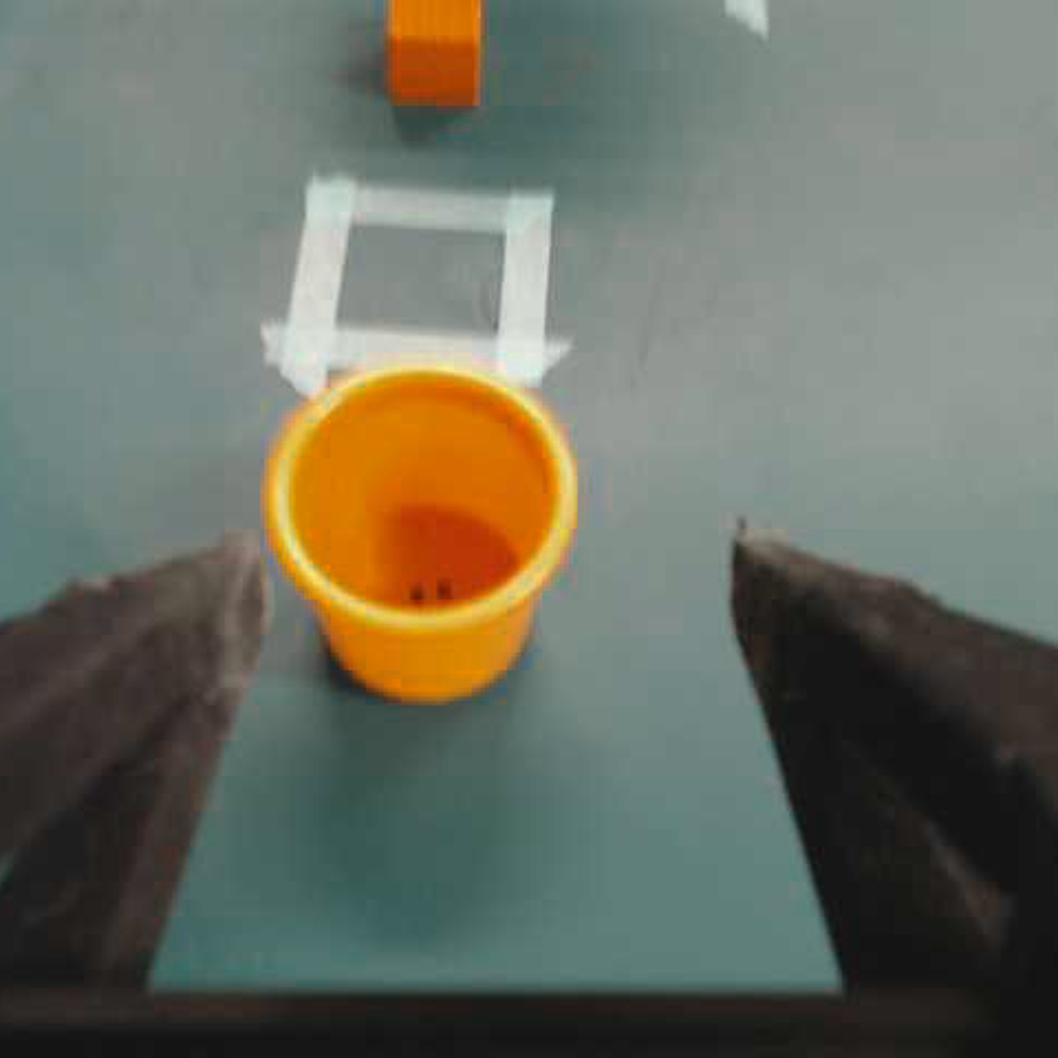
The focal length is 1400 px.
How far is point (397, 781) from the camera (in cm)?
29.3
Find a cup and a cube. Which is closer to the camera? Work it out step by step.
Cup: pixel (424, 525), depth ≈ 31.5 cm
Cube: pixel (433, 47), depth ≈ 38.0 cm
Depths: 31.5 < 38.0
Answer: cup
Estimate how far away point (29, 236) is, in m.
0.370
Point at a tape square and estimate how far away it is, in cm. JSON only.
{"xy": [419, 283], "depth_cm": 36.6}
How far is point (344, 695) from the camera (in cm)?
30.3
